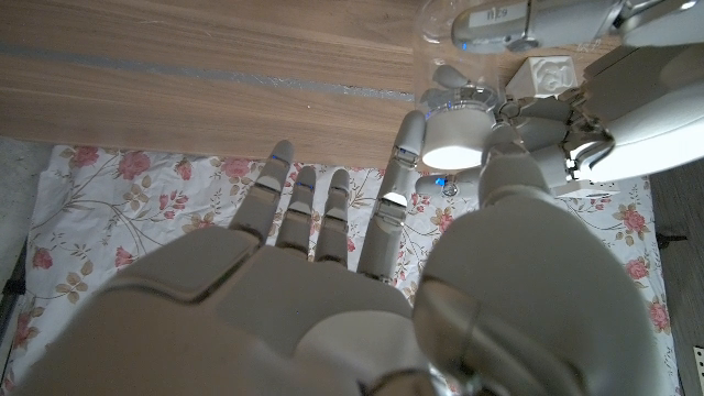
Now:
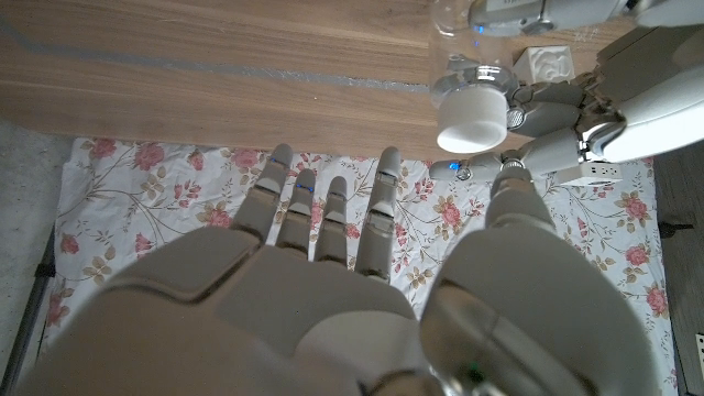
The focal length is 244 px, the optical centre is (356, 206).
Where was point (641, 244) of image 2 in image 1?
[641, 257]
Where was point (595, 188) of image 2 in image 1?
[593, 200]
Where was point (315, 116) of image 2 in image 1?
[308, 125]
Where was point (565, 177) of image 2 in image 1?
[563, 190]
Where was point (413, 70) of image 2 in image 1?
[410, 79]
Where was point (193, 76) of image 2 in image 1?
[178, 82]
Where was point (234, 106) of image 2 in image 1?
[224, 113]
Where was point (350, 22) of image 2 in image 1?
[345, 27]
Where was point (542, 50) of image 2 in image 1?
[544, 59]
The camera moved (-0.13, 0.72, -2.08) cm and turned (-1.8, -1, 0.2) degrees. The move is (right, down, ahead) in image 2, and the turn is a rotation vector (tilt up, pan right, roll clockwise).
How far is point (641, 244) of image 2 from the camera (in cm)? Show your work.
In image 1: (641, 257)
Lens distortion: small
Without the rotation = (641, 257) rotated by (1.8, 1, -0.2) degrees = (650, 249)
Disparity in x = 650 − 641 = 9 px, too small to triangulate
Depth by eye ≈ 70.0 cm
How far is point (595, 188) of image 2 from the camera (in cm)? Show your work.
In image 1: (593, 200)
Lens distortion: small
Without the rotation = (593, 200) rotated by (1.8, 1, -0.2) degrees = (602, 191)
Disparity in x = 602 − 595 = 7 px, too small to triangulate
Depth by eye ≈ 73.3 cm
